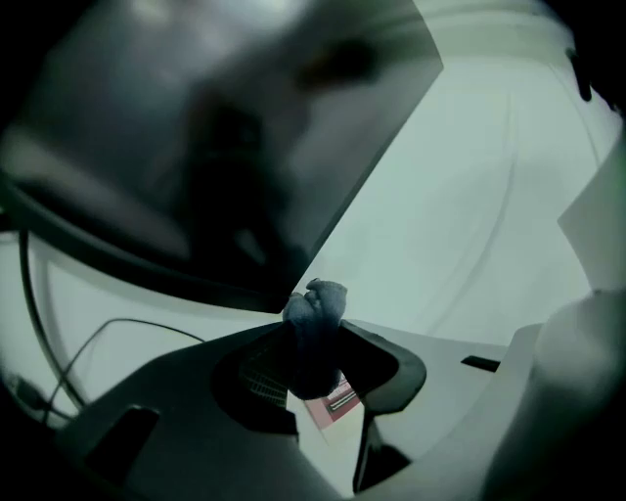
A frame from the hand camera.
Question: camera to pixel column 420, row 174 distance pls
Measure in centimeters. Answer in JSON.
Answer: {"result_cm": 30.6}

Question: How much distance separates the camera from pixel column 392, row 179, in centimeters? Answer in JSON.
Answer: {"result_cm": 30.5}

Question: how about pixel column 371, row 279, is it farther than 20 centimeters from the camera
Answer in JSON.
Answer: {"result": true}

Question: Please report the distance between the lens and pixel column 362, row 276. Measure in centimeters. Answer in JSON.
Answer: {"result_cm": 33.5}

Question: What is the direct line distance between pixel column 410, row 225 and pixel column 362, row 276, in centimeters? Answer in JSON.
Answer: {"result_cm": 16.9}

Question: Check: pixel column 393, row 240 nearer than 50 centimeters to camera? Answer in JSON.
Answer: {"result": true}

